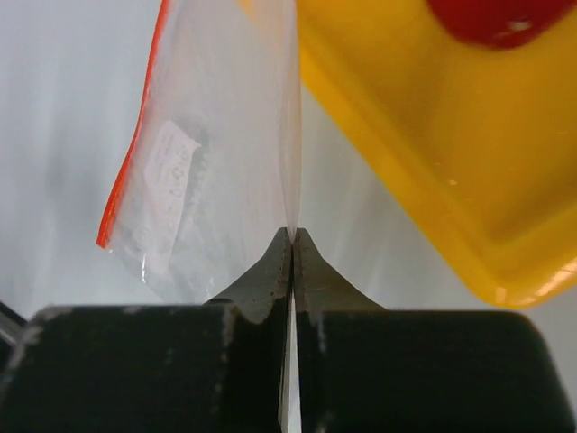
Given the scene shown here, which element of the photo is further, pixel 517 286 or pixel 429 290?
pixel 429 290

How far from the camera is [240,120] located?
28.3 cm

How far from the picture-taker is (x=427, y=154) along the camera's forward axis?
215 millimetres

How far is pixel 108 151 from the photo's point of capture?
35.5 cm

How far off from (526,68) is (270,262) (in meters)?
0.190

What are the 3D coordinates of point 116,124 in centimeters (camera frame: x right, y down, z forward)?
(-16.9, -8.5, 35.1)

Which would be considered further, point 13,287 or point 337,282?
point 13,287

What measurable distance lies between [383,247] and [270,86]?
14.9cm

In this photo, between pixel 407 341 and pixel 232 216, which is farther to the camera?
pixel 232 216

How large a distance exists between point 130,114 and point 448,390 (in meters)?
0.368

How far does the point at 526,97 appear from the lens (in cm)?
19.7

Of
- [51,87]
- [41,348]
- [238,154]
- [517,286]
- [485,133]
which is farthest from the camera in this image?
[51,87]

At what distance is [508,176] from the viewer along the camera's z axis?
199 mm

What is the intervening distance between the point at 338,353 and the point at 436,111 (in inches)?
8.36

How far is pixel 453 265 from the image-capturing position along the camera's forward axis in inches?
6.57

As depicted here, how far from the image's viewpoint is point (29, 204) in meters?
0.410

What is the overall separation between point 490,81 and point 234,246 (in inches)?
8.29

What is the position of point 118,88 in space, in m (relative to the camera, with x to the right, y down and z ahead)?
(-0.167, -0.121, 0.351)

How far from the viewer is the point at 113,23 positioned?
356 mm

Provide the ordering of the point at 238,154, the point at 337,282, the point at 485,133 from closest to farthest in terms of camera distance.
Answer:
the point at 337,282
the point at 485,133
the point at 238,154

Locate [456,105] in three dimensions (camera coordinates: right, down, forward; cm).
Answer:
(10.5, -6.3, 21.1)

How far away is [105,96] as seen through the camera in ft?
1.178

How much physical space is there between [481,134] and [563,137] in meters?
0.041
